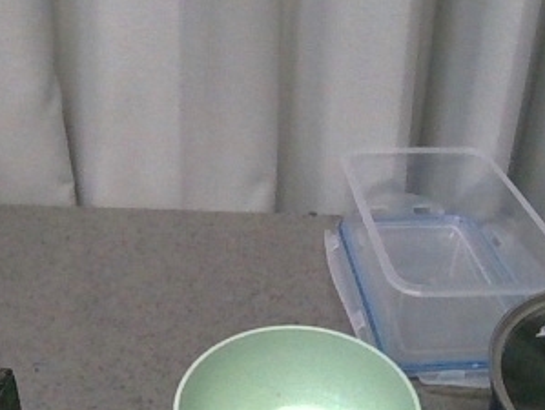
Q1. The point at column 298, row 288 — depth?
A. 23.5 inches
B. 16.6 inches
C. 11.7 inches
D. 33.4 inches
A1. A

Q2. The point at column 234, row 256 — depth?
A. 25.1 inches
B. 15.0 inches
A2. A

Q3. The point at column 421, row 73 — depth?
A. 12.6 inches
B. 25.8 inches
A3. B

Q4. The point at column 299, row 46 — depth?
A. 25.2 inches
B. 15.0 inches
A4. A

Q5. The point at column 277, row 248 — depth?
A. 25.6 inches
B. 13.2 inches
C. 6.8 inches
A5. A

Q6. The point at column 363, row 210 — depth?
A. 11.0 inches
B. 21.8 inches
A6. B

